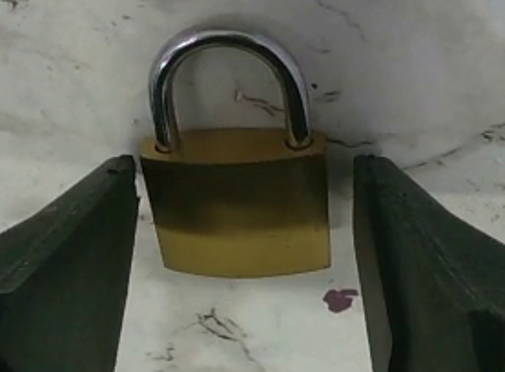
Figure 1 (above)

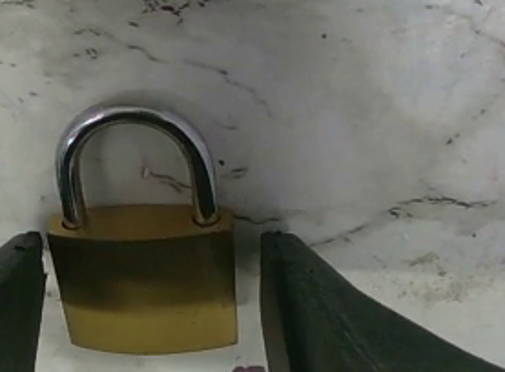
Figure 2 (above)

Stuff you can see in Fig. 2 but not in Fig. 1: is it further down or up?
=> Up.
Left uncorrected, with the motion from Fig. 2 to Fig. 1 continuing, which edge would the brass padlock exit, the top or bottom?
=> Top.
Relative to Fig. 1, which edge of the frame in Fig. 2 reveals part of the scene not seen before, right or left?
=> Right.
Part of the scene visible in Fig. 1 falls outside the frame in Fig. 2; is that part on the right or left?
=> Left.
